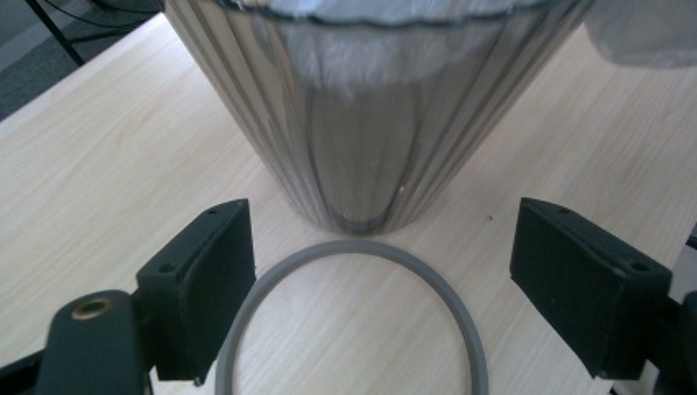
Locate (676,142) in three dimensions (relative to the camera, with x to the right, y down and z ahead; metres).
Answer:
(0.340, -0.058, 0.367)

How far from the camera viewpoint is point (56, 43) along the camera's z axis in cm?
128.2

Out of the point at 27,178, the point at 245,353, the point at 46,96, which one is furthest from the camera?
the point at 46,96

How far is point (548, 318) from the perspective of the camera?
8.7 centimetres

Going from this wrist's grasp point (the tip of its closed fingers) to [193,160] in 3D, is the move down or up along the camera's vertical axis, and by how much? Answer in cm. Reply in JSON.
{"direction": "up", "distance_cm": 4.5}

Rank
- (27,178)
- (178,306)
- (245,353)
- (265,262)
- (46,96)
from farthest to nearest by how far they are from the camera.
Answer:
(46,96) > (27,178) > (265,262) > (245,353) > (178,306)

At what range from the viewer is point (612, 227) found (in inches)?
13.10

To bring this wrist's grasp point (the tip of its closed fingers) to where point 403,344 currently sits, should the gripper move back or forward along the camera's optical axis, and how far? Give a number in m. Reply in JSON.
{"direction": "forward", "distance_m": 0.182}

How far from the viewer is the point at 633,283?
6.4 cm

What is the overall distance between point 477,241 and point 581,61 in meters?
0.257

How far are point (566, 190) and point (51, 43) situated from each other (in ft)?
5.539

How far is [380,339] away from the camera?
296 mm

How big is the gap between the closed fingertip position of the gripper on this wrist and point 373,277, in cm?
21.2

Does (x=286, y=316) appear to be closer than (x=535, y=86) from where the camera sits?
Yes

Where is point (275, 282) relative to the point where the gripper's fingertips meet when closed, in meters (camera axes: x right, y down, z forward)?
(-0.074, 0.066, 0.197)

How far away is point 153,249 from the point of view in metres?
0.324

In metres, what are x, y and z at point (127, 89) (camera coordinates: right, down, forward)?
(-0.244, -0.119, 0.390)

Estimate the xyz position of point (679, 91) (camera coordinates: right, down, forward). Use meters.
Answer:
(0.365, -0.117, 0.391)

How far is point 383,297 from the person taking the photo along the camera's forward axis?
30.9cm

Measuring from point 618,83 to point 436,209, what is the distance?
0.871 ft

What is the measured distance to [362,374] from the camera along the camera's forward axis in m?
0.287

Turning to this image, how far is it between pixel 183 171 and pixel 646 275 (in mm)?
364

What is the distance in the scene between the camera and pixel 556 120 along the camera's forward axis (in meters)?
0.377

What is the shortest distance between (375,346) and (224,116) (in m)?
0.273

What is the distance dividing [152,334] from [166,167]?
0.328 m

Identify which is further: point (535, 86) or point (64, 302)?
point (535, 86)

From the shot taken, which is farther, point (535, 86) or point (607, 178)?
point (535, 86)
